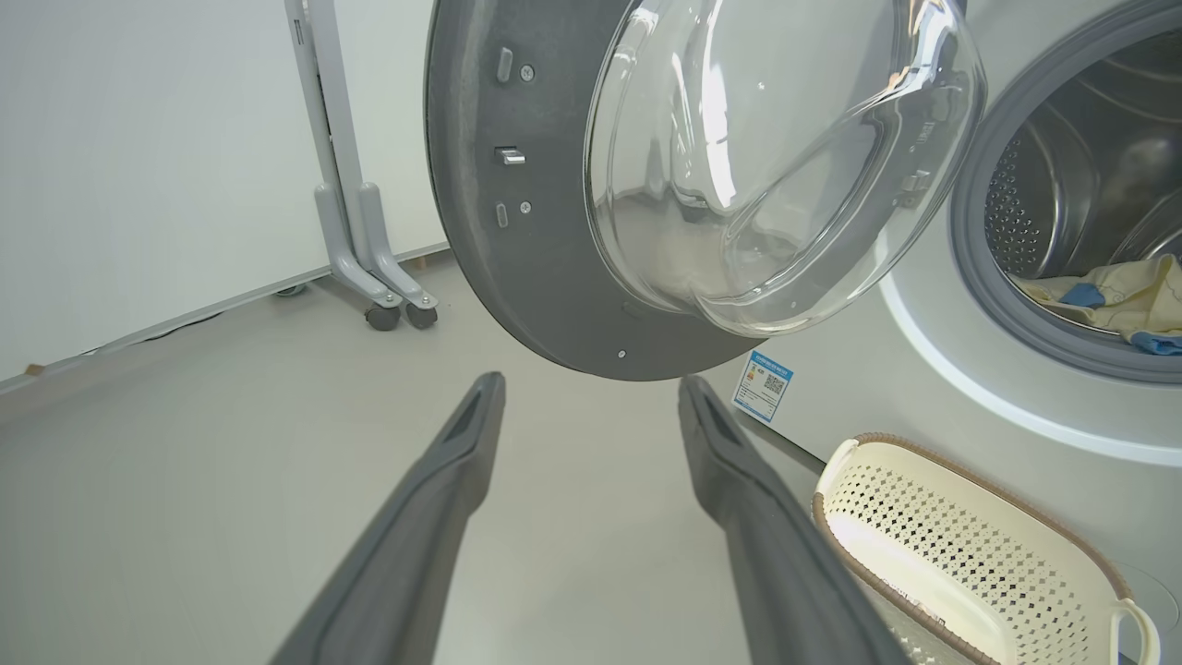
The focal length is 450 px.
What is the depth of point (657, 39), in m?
0.253
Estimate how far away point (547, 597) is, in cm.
50.3
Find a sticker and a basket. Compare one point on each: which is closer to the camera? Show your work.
Sticker: at (765, 380), depth: about 68.5 cm
Basket: at (995, 589), depth: about 50.2 cm
Compare the depths: 50.2 < 68.5
Answer: basket
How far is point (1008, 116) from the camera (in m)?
0.392
